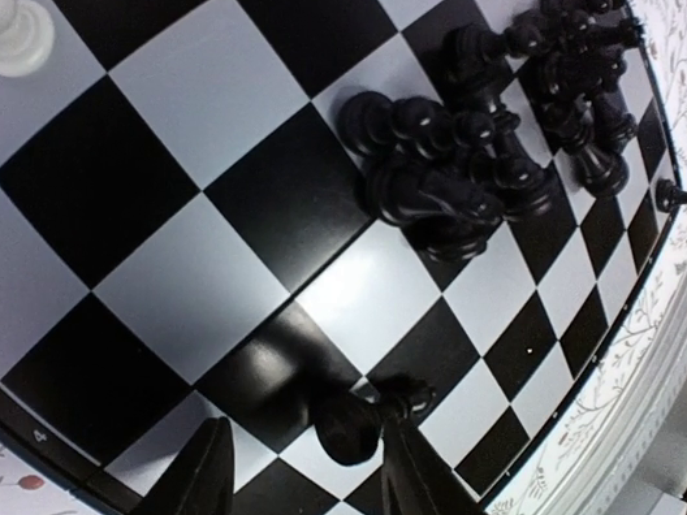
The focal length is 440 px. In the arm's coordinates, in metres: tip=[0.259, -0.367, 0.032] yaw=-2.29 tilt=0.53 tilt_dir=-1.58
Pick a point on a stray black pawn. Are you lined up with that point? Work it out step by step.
Stray black pawn: at (601, 171)
Spot straight below the gripper: (301, 427)
Offset right in the image: about 0.108 m
Offset up in the image: about 0.062 m
Image right, in the arm's axes = (cos(yaw), sin(yaw)) = (cos(-2.29), sin(-2.29)) = (-0.659, -0.752)
Image up, in the arm's axes = (-sin(yaw), cos(yaw)) = (0.752, -0.659)
Move = offset right * image right + offset up * image up = 0.108 * (-0.659, -0.752) + 0.062 * (0.752, -0.659) = (-0.025, -0.122) m
Goal = tip + move = (0.259, -0.367) + (-0.025, -0.122) = (0.234, -0.489) m
Distance to move = sqrt((-0.025)^2 + (-0.122)^2) = 0.125 m
Lined up (within 0.02 m)? 0.125 >= 0.02, so no
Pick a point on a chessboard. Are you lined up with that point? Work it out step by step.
Chessboard: at (147, 255)
Spot straight below the gripper: (301, 427)
Offset right in the image: about -0.032 m
Offset up in the image: about 0.044 m
Image right, in the arm's axes = (cos(yaw), sin(yaw)) = (cos(-2.29), sin(-2.29)) = (-0.659, -0.752)
Image up, in the arm's axes = (-sin(yaw), cos(yaw)) = (0.752, -0.659)
Move = offset right * image right + offset up * image up = -0.032 * (-0.659, -0.752) + 0.044 * (0.752, -0.659) = (0.054, -0.005) m
Goal = tip + move = (0.259, -0.367) + (0.054, -0.005) = (0.313, -0.372) m
Distance to move = sqrt(0.054^2 + (-0.005)^2) = 0.054 m
Lined up (within 0.02 m)? 0.054 >= 0.02, so no
